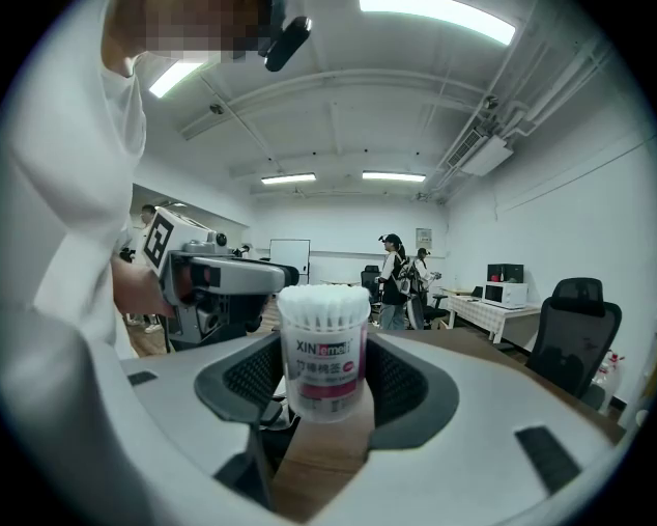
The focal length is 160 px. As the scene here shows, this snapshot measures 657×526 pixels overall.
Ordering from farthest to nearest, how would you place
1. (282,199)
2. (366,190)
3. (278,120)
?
(282,199) → (366,190) → (278,120)

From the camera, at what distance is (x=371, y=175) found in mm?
2707

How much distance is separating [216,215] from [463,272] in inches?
241.49

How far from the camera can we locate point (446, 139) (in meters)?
2.019

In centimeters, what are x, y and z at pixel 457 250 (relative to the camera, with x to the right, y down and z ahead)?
(314.4, -28.4, 319.7)

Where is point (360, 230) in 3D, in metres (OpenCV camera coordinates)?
(0.867, -0.880, 4.193)

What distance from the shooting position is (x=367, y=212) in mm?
4156

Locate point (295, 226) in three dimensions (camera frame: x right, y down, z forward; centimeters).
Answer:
(-97.0, -107.8, 451.9)

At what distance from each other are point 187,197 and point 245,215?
194.7 centimetres

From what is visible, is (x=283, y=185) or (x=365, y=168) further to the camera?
(x=283, y=185)

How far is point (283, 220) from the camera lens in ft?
15.070

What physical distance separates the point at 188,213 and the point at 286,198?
3.631m

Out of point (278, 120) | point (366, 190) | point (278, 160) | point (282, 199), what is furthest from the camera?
point (282, 199)

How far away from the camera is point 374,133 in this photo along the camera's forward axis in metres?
2.292

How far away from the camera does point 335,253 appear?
436.4 centimetres

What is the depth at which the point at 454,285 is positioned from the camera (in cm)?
323.9

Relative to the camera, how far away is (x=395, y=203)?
401.5 cm

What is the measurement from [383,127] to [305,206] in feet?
9.744

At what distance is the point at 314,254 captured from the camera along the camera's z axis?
176.32 inches

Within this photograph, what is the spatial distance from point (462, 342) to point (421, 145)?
3.388 metres

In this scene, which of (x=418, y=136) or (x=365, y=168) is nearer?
(x=418, y=136)

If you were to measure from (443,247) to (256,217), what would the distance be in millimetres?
5725

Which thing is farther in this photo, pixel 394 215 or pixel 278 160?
pixel 394 215
